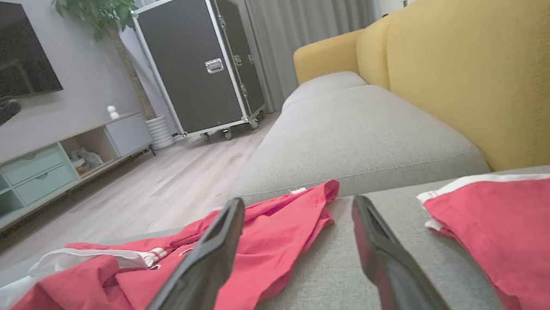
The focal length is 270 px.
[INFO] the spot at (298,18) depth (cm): 334
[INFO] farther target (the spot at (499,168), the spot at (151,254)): spot at (499,168)
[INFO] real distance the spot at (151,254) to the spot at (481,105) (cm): 65
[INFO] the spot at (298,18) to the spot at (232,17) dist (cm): 87
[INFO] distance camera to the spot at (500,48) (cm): 45
